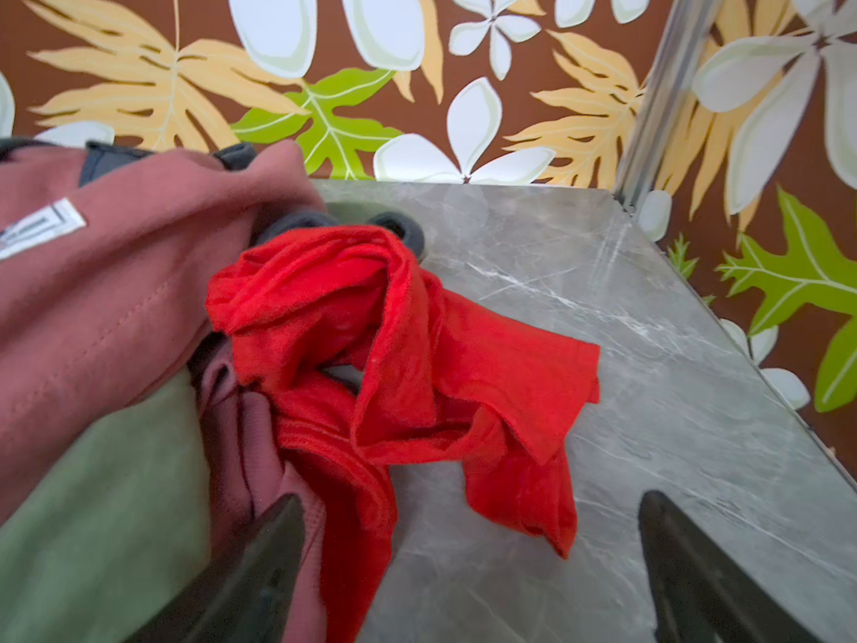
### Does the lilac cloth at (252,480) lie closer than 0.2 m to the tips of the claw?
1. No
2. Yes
2

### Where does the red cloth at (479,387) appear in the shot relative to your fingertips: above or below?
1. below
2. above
2

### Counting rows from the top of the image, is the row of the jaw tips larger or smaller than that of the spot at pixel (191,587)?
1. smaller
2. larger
1

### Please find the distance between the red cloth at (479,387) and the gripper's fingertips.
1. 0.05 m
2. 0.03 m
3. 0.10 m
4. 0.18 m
3

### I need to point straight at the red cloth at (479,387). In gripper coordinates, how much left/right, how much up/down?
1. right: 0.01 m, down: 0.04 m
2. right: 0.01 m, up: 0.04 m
1

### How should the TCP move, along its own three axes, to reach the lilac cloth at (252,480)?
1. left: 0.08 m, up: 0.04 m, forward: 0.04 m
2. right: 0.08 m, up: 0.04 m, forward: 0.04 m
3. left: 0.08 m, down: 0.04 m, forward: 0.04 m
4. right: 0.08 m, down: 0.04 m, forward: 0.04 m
3

